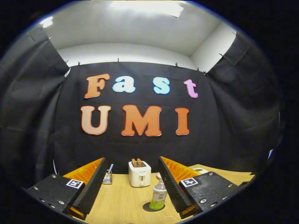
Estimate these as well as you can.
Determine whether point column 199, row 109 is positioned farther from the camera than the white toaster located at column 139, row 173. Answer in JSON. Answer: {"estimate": true}
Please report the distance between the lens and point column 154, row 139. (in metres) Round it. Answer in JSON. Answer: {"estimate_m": 0.82}
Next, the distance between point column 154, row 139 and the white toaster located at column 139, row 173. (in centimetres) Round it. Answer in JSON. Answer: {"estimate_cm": 41}
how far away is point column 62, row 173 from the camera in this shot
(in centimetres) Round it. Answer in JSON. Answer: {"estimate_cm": 48}
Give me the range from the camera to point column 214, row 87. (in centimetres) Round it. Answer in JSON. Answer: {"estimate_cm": 122}
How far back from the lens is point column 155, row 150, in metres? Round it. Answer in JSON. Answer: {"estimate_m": 0.79}
